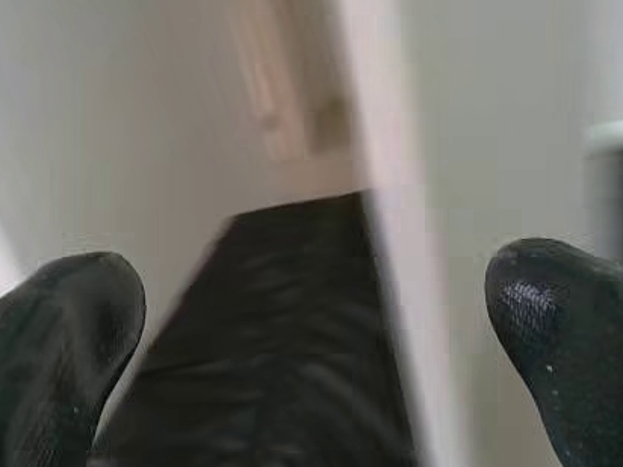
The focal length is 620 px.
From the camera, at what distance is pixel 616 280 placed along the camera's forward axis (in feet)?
0.257

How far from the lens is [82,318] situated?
0.077 m

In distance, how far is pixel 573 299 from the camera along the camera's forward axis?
0.082 meters

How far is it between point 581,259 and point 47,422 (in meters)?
0.071

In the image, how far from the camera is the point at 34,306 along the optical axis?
0.233 feet

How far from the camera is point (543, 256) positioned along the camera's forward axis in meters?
0.091

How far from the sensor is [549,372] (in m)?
0.087

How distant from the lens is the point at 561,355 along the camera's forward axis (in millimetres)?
84

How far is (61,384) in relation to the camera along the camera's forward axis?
69 mm

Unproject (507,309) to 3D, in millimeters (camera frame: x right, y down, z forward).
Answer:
(30, 12, 97)

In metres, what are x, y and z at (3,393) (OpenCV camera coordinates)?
(-0.031, 0.016, 0.060)

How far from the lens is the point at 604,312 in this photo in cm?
7.7

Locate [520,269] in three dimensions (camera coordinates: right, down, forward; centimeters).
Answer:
(3.1, 0.5, 9.5)
